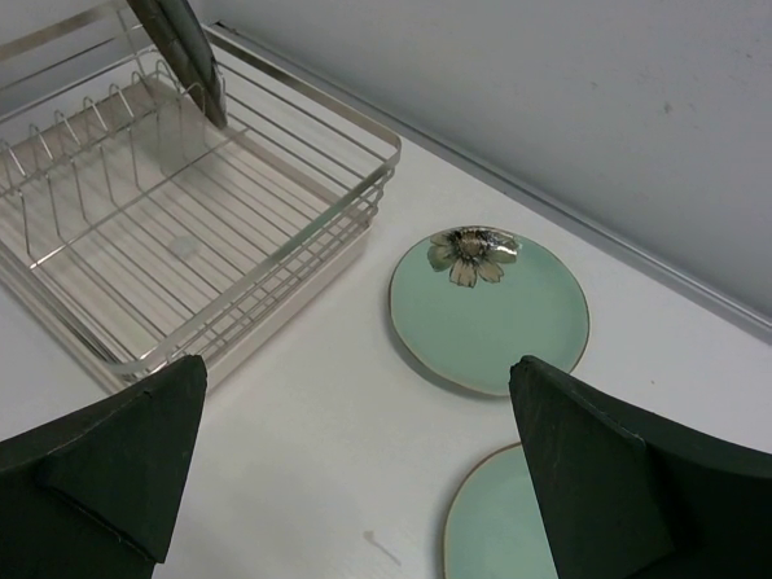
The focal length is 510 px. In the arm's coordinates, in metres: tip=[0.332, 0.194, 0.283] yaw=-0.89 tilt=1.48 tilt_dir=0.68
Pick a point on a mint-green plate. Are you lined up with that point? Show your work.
Mint-green plate: at (526, 307)
Going straight down, the gripper lands at: (348, 549)
Error right in the picture ≈ 0.178 m
Error up in the picture ≈ 0.224 m
Picture right, in the arm's axes = (cos(yaw), sin(yaw)) = (cos(-0.89), sin(-0.89)) = (0.629, -0.777)
Picture up, in the arm's axes = (-sin(yaw), cos(yaw)) = (0.777, 0.629)
Move = error right · picture right + error up · picture up = 0.178 · (0.629, -0.777) + 0.224 · (0.777, 0.629) = (0.286, 0.003) m
New position = tip + move = (0.332, 0.194) + (0.286, 0.003) = (0.618, 0.197) m
Length of the move = √(0.286² + 0.003²) = 0.286 m
Lined up (within 0.02 m)? 0.286 ≥ 0.02, so no
